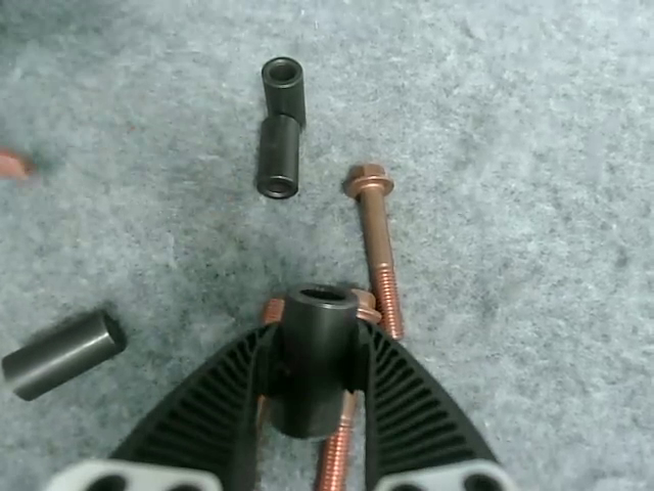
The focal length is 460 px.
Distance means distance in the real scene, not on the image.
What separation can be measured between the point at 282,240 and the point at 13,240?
107 mm

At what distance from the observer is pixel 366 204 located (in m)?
0.194

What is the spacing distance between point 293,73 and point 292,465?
0.153 m

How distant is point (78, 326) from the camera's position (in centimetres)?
15.8

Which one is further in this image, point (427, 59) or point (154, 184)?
point (427, 59)

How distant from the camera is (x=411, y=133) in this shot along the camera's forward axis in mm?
222

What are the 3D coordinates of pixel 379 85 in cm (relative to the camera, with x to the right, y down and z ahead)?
(2.0, -8.2, 23.5)

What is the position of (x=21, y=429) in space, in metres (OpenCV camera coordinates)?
(-0.107, 0.062, 0.155)

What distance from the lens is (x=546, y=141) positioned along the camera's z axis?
0.737 feet

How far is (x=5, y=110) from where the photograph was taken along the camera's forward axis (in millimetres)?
214

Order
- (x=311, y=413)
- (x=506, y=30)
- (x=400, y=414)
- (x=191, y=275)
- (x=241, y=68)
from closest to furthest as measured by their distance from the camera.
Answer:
(x=400, y=414) → (x=311, y=413) → (x=191, y=275) → (x=241, y=68) → (x=506, y=30)

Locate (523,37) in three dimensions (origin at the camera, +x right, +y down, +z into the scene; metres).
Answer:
(0.103, -0.117, 0.259)

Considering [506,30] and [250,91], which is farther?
[506,30]

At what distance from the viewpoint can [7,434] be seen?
0.504 ft

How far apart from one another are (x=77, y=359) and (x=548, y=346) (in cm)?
17.0

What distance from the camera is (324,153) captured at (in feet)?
0.699

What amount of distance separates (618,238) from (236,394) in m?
0.180

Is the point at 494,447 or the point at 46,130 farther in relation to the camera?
the point at 46,130

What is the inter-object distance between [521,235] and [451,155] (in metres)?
0.049

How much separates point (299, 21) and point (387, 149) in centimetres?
9.7

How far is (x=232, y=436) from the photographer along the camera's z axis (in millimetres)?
87

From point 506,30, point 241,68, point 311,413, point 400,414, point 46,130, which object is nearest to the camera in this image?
point 400,414

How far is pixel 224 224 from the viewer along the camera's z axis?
0.636ft
